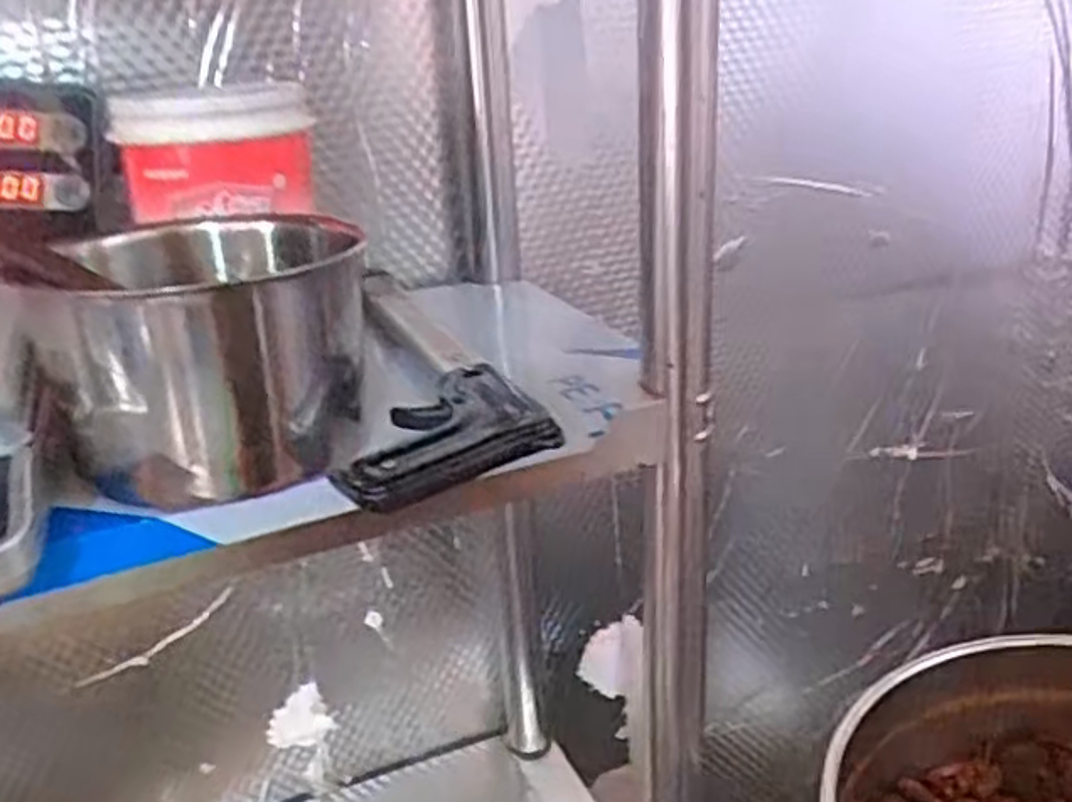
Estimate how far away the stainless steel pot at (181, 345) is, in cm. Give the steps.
Opposite edges: (35, 341), (363, 341)
Real size: about 15.8 cm
Apparent size = 363 - 35 = 328 px
Focal length: about 960 px
Depth = focal length * real size / apparent size = 960 * 15.8 / 328 = 46.2 cm
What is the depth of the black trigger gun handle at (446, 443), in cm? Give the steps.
Opposite edges: (329, 480), (537, 401)
Real size: about 10.4 cm
Apparent size = sqrt((537 - 329)^2 + (480 - 401)^2) = 222 px
Depth = focal length * real size / apparent size = 960 * 10.4 / 222 = 45.0 cm
